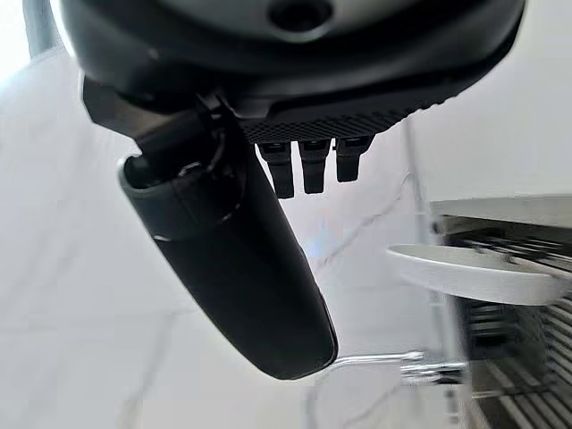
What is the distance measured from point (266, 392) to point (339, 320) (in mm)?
216

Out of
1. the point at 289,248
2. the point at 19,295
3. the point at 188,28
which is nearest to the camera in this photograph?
the point at 188,28

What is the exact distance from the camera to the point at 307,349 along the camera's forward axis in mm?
85

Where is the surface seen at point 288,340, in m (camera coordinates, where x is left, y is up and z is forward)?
(-0.001, -0.035, 0.080)

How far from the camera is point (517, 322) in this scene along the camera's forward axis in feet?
1.249

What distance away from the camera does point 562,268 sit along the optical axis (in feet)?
0.665

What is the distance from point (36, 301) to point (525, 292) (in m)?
1.077

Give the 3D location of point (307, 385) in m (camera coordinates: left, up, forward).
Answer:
(-0.046, -0.324, 0.538)

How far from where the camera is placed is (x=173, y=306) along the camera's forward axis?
623 millimetres

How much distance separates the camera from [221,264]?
0.211ft

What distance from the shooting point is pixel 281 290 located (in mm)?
72

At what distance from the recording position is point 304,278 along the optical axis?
78 millimetres

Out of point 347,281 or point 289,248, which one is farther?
point 347,281

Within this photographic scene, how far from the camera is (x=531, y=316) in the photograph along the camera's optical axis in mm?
367

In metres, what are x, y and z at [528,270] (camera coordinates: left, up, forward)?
(-0.195, -0.038, 0.215)

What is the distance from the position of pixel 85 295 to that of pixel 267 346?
0.824 meters

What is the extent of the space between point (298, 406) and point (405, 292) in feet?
1.051

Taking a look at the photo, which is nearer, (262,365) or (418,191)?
(262,365)

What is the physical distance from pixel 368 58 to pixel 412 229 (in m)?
0.573

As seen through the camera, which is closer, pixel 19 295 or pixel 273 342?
pixel 273 342

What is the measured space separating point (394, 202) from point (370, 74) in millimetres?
562

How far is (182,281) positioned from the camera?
68 mm

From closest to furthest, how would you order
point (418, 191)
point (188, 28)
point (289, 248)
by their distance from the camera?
point (188, 28) → point (289, 248) → point (418, 191)
